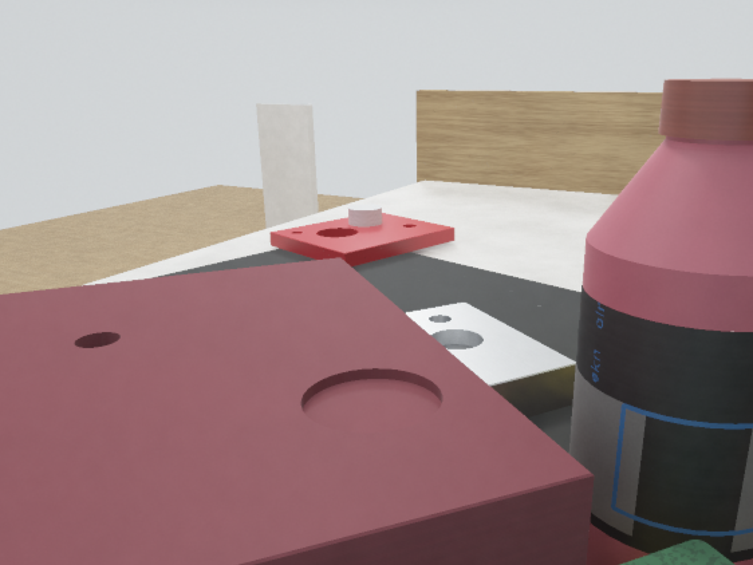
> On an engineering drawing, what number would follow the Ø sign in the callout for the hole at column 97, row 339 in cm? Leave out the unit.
1.4
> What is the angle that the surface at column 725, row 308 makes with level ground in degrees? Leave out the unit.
90
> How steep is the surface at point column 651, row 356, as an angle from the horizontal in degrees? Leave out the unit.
90
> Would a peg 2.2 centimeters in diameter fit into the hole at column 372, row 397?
Yes.
